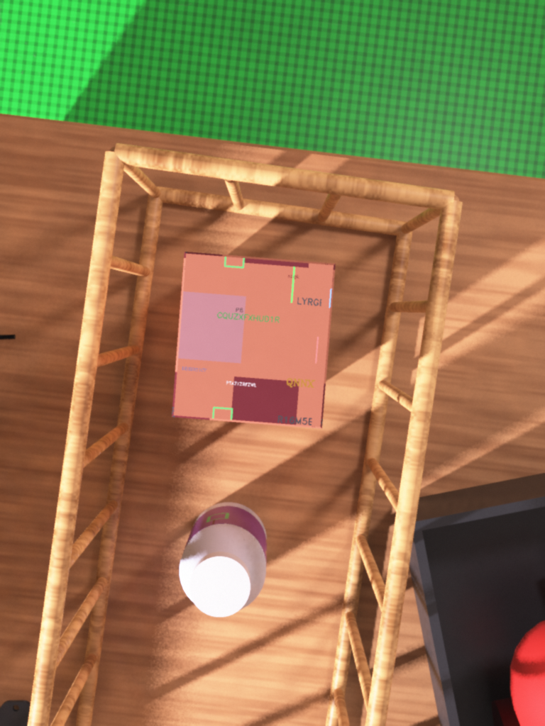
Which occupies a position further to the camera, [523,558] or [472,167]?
[472,167]

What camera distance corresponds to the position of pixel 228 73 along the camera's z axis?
1585 millimetres

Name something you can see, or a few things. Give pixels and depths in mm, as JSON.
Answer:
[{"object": "bottle", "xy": [224, 559], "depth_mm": 635}]

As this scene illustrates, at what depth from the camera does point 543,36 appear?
158.4 cm

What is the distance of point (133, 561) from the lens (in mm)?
764

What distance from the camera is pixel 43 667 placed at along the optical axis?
0.56 meters

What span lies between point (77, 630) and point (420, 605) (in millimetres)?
204

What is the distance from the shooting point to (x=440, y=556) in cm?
76.1

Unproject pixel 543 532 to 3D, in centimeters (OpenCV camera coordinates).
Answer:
(15.9, 10.0, 76.1)

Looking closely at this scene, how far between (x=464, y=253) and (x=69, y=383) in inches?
9.61

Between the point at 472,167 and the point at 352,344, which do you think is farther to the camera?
the point at 472,167

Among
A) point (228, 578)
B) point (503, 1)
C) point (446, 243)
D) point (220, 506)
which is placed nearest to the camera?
point (446, 243)

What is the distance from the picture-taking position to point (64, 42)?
62.35 inches

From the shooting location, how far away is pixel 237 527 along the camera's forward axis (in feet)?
2.24

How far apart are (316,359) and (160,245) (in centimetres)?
24.7

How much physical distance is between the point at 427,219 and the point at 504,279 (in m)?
0.14

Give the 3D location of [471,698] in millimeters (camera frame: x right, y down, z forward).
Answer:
(118, 199, 765)

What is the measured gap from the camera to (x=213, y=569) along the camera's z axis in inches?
25.02
